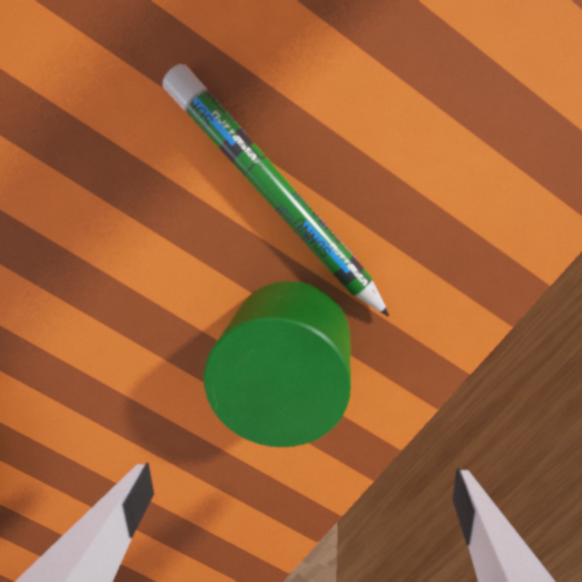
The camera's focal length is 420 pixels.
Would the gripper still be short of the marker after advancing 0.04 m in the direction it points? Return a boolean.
True
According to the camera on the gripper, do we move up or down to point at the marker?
Up
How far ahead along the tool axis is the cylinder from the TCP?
0.035 m
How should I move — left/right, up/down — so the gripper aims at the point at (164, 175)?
Left: 0.065 m, up: 0.085 m
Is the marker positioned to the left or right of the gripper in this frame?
Left
